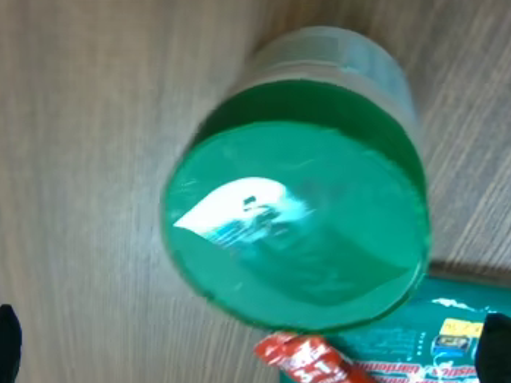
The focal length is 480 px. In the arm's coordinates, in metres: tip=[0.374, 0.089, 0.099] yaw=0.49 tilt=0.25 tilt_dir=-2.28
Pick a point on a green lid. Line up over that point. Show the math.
Green lid: pixel (297, 218)
Going straight down, the gripper lands at: (270, 262)
Gap right in the picture ≈ 0.006 m
Gap up in the picture ≈ 0.013 m
Picture right, in the arm's axes = (cos(yaw), sin(yaw)) = (cos(0.49), sin(0.49)) = (0.882, 0.471)
Picture up, in the arm's axes = (-sin(yaw), cos(yaw)) = (-0.471, 0.882)
Move = gap right · picture right + gap up · picture up = 0.006 · (0.882, 0.471) + 0.013 · (-0.471, 0.882) = (-0.001, 0.014) m
New position = tip + move = (0.374, 0.089) + (-0.001, 0.014) = (0.373, 0.103) m
Length of the move = √((-0.001)² + 0.014²) = 0.014 m
Lined up already (within 0.02 m)? 0.014 < 0.02, so yes
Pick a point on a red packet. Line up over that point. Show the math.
Red packet: pixel (333, 379)
Going straight down, the gripper lands at: (270, 262)
Gap right in the picture ≈ 0.020 m
Gap up in the picture ≈ -0.123 m
Picture right, in the arm's axes = (cos(yaw), sin(yaw)) = (cos(0.49), sin(0.49)) = (0.882, 0.471)
Picture up, in the arm's axes = (-sin(yaw), cos(yaw)) = (-0.471, 0.882)
Move = gap right · picture right + gap up · picture up = 0.020 · (0.882, 0.471) + (-0.123) · (-0.471, 0.882) = (0.076, -0.099) m
New position = tip + move = (0.374, 0.089) + (0.076, -0.099) = (0.450, -0.010) m
Length of the move = √(0.076² + (-0.099)²) = 0.125 m
Lined up already (within 0.02 m)? 0.125 ≥ 0.02, so no
